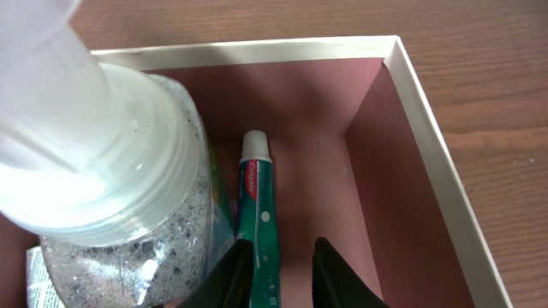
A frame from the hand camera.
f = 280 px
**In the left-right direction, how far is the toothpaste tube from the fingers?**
0.009 m left

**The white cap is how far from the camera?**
About 0.179 m

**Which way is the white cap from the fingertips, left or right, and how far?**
0.013 m left

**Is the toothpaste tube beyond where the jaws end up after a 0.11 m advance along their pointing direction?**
No

